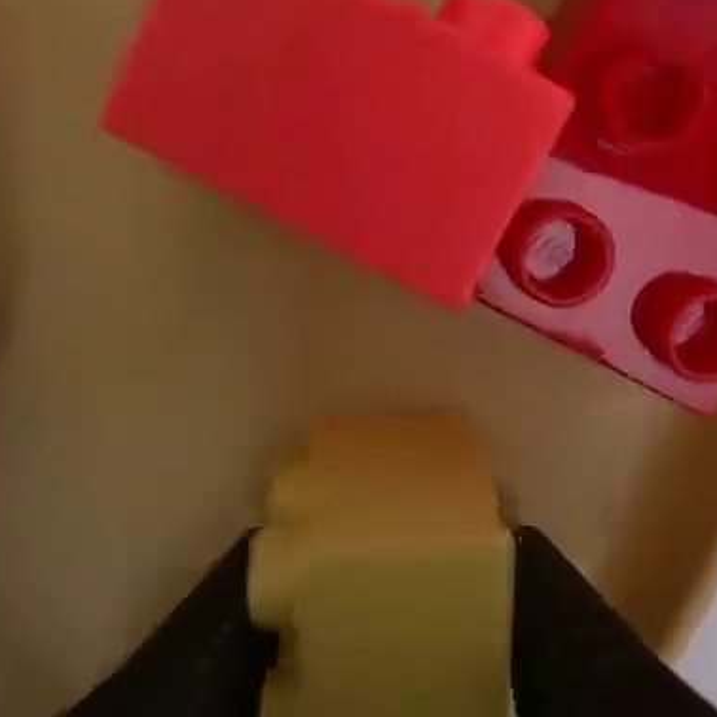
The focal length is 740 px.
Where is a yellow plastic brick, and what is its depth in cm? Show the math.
Location: (380, 579)
Opposite edges: (249, 587), (510, 581)
Size in the image = sqrt((510 - 249)^2 + (587 - 581)^2) = 261 px
Physical size: about 2.4 cm
Distance from the camera = focal length * physical size / size in the image = 740 * 2.4 / 261 = 6.8 cm
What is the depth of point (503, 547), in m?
0.065
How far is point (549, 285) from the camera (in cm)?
7.5
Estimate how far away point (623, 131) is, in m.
0.070
